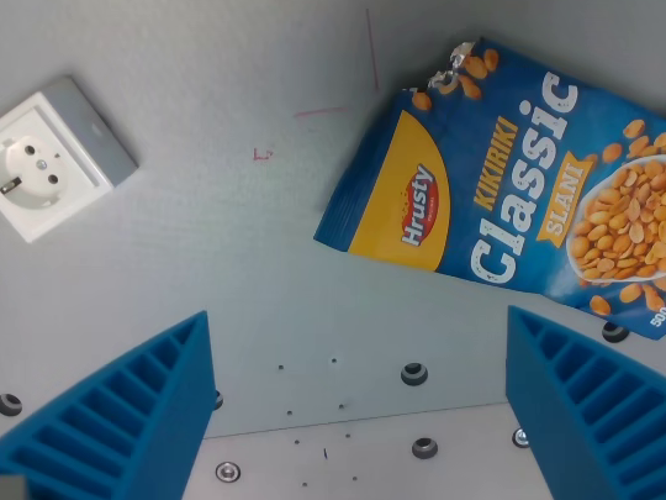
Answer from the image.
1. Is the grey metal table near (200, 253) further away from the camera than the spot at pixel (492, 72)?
yes
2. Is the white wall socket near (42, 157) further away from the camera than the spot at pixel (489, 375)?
no
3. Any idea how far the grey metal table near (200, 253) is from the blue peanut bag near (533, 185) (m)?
0.210 m
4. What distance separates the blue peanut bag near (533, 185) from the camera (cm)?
43.1 cm
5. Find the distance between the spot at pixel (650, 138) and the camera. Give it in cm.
42.0 cm
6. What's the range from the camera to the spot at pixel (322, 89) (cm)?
43.8 cm
